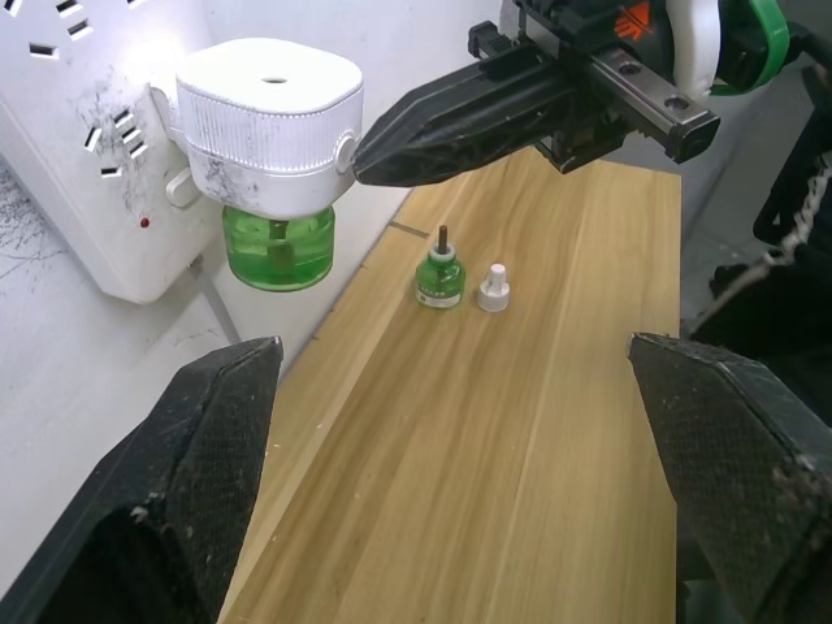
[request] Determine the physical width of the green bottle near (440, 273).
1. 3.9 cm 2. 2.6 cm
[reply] 1. 3.9 cm
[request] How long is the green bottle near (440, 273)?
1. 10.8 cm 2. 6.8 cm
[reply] 2. 6.8 cm
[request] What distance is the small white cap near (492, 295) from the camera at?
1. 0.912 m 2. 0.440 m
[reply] 2. 0.440 m
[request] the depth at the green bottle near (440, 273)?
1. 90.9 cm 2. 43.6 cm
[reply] 2. 43.6 cm
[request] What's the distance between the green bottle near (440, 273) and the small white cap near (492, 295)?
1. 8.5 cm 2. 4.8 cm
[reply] 2. 4.8 cm
